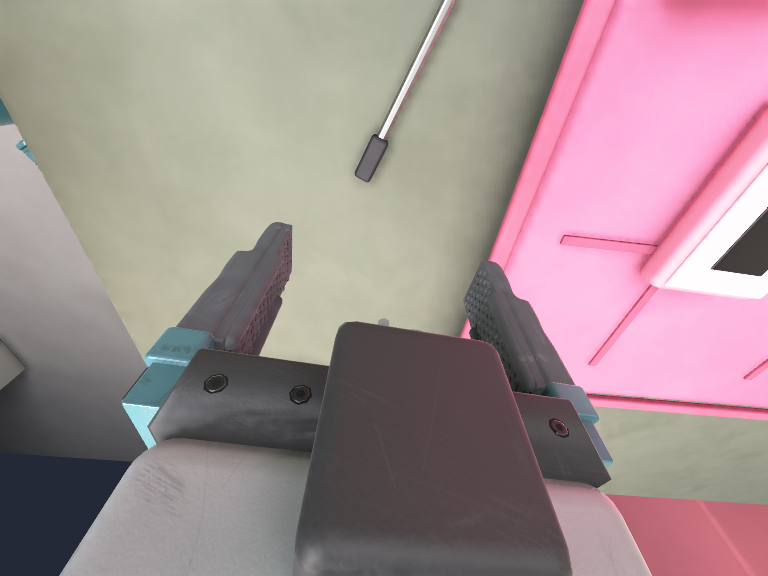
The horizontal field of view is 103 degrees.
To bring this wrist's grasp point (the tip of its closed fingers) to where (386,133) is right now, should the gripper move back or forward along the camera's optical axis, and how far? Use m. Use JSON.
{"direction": "forward", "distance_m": 0.067}

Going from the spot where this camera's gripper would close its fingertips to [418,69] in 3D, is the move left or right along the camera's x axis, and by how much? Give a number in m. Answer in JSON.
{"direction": "right", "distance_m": 0.023}

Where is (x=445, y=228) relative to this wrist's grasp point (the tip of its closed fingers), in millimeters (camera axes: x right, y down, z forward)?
(55, -42, 117)

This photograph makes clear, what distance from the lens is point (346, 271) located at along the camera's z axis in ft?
0.999

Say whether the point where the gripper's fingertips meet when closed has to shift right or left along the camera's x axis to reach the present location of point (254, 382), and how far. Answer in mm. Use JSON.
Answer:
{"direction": "left", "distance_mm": 29}

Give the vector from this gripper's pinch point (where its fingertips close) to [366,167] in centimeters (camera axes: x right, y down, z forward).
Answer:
(-1.4, -8.2, 7.9)

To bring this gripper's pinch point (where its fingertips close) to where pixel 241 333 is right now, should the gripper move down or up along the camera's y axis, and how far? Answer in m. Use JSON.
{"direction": "down", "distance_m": 0.025}

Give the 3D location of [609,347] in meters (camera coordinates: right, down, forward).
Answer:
(0.230, 0.061, 0.309)

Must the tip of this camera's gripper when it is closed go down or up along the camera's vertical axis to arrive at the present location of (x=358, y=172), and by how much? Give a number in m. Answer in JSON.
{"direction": "up", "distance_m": 0.080}

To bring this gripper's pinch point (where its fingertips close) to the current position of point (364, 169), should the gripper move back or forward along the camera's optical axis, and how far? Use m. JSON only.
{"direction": "forward", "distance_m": 0.080}

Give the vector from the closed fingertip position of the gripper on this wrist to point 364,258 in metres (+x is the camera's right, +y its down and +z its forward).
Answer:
(-0.019, -0.017, 0.137)

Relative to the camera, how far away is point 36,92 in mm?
218

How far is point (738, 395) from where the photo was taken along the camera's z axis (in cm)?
35.7

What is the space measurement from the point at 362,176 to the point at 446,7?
0.113m

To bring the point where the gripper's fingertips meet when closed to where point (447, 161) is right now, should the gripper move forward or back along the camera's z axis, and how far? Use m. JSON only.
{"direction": "forward", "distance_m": 0.083}

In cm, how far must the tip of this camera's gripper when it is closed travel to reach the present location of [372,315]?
18.7

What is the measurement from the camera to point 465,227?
274mm

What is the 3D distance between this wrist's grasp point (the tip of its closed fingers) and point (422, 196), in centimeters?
12.4
